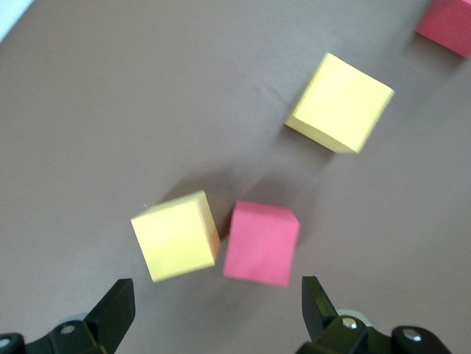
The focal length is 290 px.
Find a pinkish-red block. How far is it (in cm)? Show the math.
Location: (263, 232)
Opposite edges: (229, 238), (294, 248)
Size in the image = sqrt((294 - 229)^2 + (248 - 238)^2) = 66 px
True size: about 5.9 cm
Distance from the camera = focal length * true size / size in the image = 290 * 5.9 / 66 = 25.9 cm
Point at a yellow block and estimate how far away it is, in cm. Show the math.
Location: (341, 106)
Opposite edges: (307, 87), (373, 127)
Size in the image = sqrt((373 - 307)^2 + (127 - 87)^2) = 77 px
True size: about 6.5 cm
Distance from the camera = focal length * true size / size in the image = 290 * 6.5 / 77 = 24.5 cm
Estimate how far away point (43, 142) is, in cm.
31.2
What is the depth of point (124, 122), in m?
0.306
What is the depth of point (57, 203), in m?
0.319
